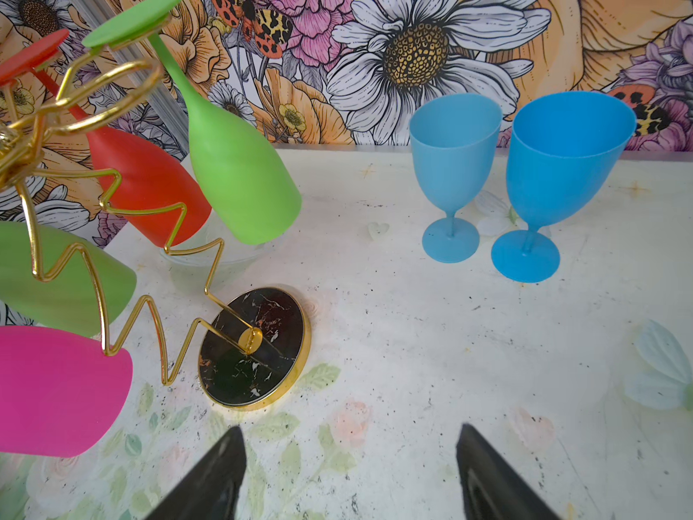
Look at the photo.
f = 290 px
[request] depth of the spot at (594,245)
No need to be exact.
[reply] 35 centimetres
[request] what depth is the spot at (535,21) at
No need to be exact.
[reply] 37 centimetres
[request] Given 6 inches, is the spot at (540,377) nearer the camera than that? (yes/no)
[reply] No
